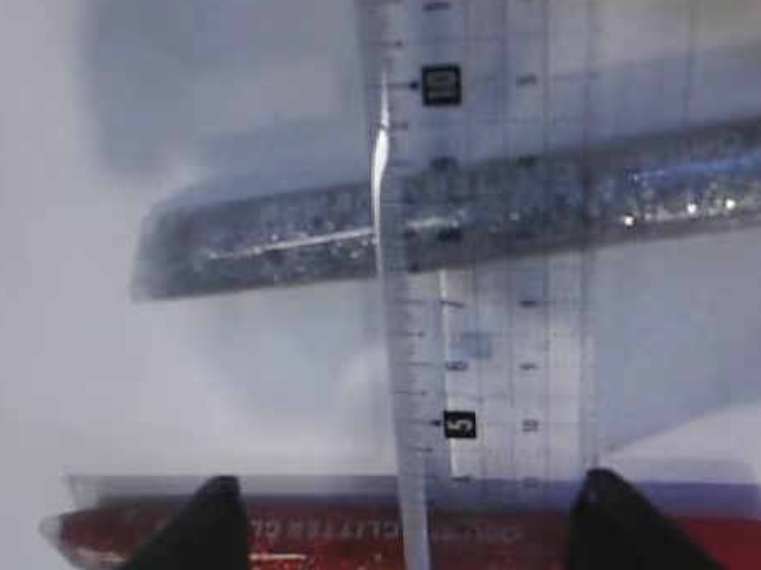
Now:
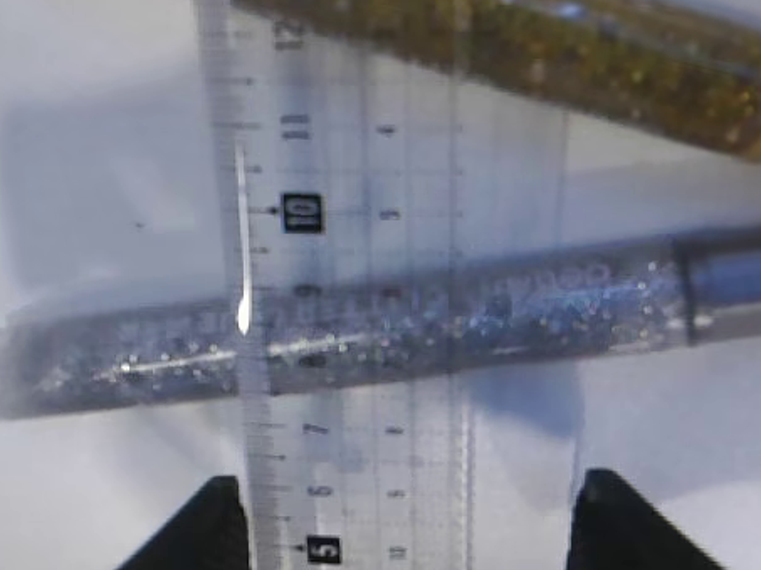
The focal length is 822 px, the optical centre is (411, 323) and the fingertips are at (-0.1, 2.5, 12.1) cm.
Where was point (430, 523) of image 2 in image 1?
[563, 396]
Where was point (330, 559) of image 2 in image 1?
[465, 433]
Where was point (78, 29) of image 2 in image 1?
out of view
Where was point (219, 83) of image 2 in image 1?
out of view
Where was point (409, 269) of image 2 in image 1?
[544, 141]
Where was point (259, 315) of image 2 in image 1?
[398, 191]
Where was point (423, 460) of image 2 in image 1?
[556, 334]
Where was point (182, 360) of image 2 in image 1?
[321, 238]
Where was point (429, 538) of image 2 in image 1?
[561, 411]
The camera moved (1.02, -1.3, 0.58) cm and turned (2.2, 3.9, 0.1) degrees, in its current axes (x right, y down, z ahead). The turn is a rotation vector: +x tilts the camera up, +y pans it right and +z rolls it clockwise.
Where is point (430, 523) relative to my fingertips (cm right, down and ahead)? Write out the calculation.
In image 1: (563, 396)
Lens distortion: small
Without the rotation = (563, 396) rotated by (-2.2, -3.9, -0.1) degrees = (506, 427)
Parallax in y = 427 - 523 = -96 px
Pixels from centre = 427 - 323 = 104 px
Depth = (focal length · move down - pixels from centre · move ahead) / parallax = (822 · (-1.3) - 104 · 0.58) / (-96) = (-1068.6 - 60.32) / (-96) = -1128.92 / (-96) = 11.8 cm
Right of the camera = (x - centre x) · depth / focal length = (430 - 411) · 11.8 / 822 = 0.3 cm
Down from the camera = (y - centre y) · depth / focal length = (523 - 323) · 11.8 / 822 = 2.9 cm
Offset = (right, down, depth) - fingertips = (0.3, 2.9, 11.8) - (-0.1, 2.5, 12.1) = (0.4, 0.4, -0.3) cm
If I closed now, would that point be between the fingertips? yes
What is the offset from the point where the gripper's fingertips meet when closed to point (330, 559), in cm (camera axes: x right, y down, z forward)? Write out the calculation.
In image 1: (465, 433)
Lens distortion: small
Without the rotation = (465, 433) rotated by (-2.2, -3.9, -0.1) degrees = (409, 465)
Parallax in y = 465 - 559 = -94 px
Pixels from centre = 465 - 323 = 142 px
Depth = (focal length · move down - pixels from centre · move ahead) / parallax = (822 · (-1.3) - 142 · 0.58) / (-94) = (-1068.6 - 82.36) / (-94) = -1150.96 / (-94) = 12.2 cm
Right of the camera = (x - centre x) · depth / focal length = (330 - 411) · 12.2 / 822 = -1.2 cm
Down from the camera = (y - centre y) · depth / focal length = (559 - 323) · 12.2 / 822 = 3.5 cm
Offset = (right, down, depth) - fingertips = (-1.2, 3.5, 12.2) - (-0.1, 2.5, 12.1) = (-1.1, 1.0, 0.1) cm
If I closed now, would that point be between the fingertips? yes
